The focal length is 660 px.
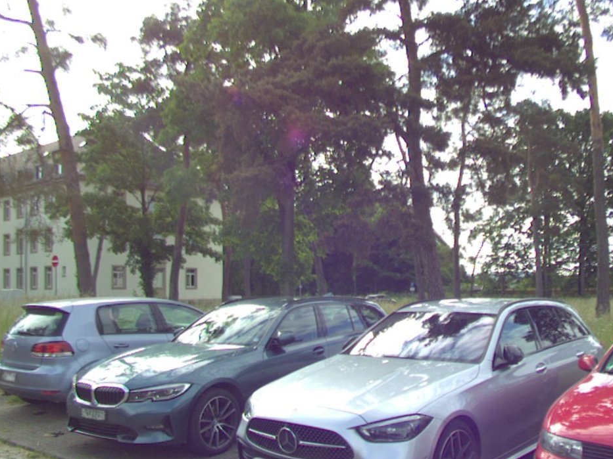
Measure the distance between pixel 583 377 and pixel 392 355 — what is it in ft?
5.30

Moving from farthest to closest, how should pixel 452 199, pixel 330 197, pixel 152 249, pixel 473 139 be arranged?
1. pixel 152 249
2. pixel 330 197
3. pixel 452 199
4. pixel 473 139

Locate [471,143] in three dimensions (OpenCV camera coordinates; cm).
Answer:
(351, -176, 1389)

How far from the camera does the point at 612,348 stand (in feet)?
15.9

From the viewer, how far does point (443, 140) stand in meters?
13.3

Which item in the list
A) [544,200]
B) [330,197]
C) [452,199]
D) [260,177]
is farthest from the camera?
[544,200]

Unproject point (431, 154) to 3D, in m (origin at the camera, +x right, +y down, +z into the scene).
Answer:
(2.48, -1.43, 13.00)

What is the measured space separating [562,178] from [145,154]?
31.5 meters

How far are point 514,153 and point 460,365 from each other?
10226mm

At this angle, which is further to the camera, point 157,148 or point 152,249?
point 152,249

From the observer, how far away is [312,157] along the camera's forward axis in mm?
28825

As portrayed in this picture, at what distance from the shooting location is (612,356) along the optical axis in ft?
15.8

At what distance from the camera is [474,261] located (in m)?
55.4

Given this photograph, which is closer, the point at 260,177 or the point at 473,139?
the point at 260,177

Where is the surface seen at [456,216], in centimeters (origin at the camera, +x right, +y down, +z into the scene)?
(364, -30, 1567)

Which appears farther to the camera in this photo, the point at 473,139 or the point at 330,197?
the point at 330,197

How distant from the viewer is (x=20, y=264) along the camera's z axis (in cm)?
6738

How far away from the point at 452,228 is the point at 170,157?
70.7ft

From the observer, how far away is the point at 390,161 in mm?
12932

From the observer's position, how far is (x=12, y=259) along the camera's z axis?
68533 millimetres

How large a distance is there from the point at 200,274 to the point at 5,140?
4299 centimetres

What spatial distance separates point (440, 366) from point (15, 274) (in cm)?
7005

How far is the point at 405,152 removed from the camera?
1380cm
